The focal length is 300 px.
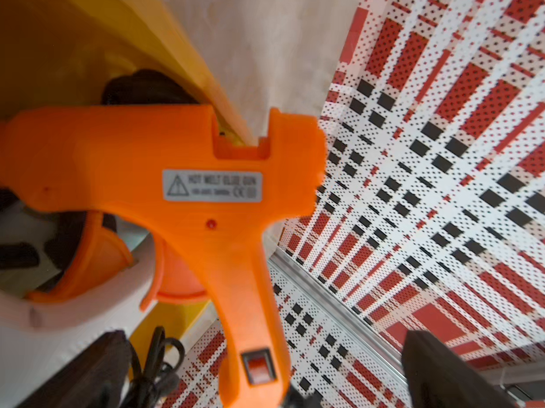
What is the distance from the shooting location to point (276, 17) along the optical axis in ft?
0.669

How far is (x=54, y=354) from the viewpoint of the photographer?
9.7 centimetres

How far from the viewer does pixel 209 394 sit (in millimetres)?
669

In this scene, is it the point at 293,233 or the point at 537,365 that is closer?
the point at 537,365

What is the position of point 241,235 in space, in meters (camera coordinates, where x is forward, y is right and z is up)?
(0.097, -0.010, -0.009)

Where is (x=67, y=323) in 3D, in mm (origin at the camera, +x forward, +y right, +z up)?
(102, -69, -37)

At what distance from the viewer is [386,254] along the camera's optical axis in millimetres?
572

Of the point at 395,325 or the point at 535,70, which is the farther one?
the point at 395,325

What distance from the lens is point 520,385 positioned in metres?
0.471

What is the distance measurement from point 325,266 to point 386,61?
0.473 metres

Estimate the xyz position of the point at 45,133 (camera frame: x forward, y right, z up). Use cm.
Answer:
(8.1, -6.4, 1.9)

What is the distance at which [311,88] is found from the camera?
332mm

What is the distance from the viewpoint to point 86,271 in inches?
4.46

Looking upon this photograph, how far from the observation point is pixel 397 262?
1.856ft

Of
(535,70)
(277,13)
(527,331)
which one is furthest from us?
(527,331)

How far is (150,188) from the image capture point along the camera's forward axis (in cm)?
8.7

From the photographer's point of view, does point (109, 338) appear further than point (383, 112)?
No

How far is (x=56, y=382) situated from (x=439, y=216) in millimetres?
477

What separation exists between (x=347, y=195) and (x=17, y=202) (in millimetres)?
508

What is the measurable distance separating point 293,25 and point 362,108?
230 millimetres

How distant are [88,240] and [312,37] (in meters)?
0.243

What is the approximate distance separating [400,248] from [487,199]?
0.591 ft

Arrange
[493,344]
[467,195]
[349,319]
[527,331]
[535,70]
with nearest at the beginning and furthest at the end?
[535,70]
[467,195]
[527,331]
[493,344]
[349,319]
